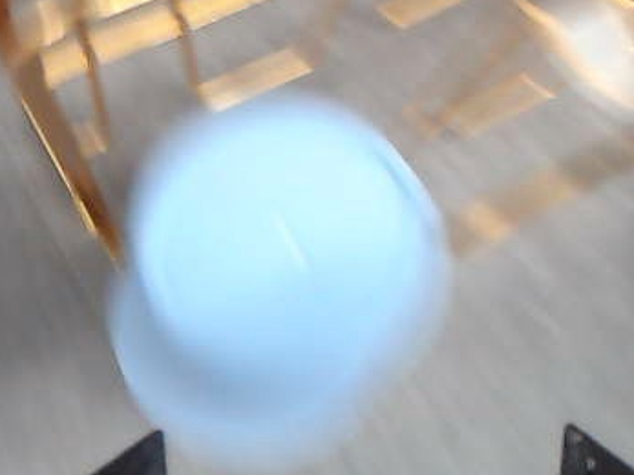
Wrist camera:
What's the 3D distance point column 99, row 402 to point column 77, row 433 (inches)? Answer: 0.5
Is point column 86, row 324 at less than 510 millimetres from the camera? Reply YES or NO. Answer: YES
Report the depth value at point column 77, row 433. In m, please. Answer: 0.287
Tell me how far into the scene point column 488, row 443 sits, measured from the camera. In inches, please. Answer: 11.9
